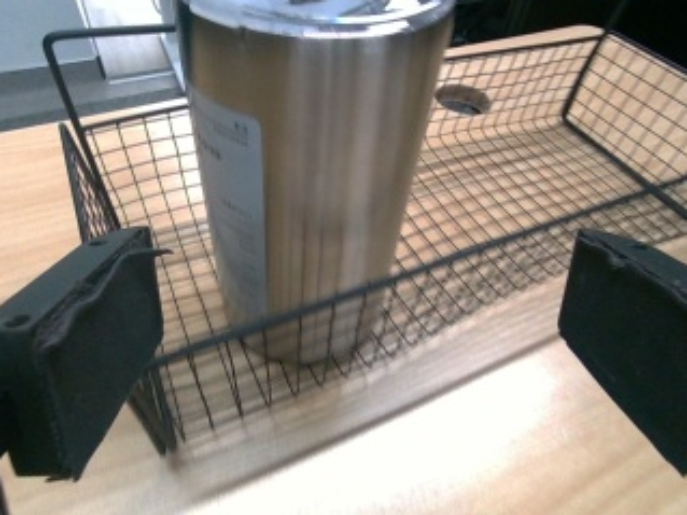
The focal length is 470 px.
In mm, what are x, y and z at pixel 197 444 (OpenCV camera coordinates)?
(-65, 83, 205)

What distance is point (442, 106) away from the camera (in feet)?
1.328

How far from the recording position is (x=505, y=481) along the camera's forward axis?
8.12 inches

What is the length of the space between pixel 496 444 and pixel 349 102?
0.560 feet

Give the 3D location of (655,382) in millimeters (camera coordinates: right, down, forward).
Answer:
(49, 20, 74)

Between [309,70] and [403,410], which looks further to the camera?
[403,410]

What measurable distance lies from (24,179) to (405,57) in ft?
0.957

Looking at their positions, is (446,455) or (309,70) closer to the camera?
(309,70)

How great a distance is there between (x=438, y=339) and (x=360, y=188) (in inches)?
4.92

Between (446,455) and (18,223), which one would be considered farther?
(18,223)

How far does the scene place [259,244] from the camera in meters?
0.169

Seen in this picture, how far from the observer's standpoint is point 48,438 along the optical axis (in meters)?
0.063

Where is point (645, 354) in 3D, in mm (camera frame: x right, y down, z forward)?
(48, 16, 76)

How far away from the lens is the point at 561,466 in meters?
0.212

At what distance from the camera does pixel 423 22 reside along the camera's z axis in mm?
126

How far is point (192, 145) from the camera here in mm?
342

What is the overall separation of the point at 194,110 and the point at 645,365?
136mm

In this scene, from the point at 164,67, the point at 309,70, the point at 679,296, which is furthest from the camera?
the point at 164,67

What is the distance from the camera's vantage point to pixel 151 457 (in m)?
0.200

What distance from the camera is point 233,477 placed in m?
0.198

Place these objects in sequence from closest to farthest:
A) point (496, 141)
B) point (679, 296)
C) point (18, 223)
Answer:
point (679, 296)
point (18, 223)
point (496, 141)

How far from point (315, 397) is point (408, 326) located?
0.064 metres

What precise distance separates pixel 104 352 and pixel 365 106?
0.309 feet
